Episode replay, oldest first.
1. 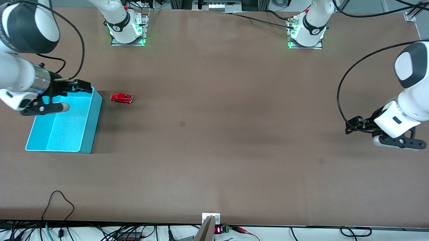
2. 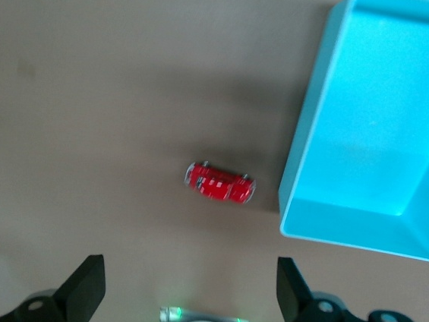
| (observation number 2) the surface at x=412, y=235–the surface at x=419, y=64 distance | 26.0 cm |
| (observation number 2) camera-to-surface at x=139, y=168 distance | 50.5 cm |
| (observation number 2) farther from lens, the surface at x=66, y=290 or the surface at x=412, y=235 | the surface at x=412, y=235 |
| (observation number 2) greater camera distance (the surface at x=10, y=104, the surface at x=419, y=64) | the surface at x=10, y=104 |
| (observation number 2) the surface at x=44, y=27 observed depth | 42.2 cm |
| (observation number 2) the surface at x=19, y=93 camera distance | 46.4 cm |
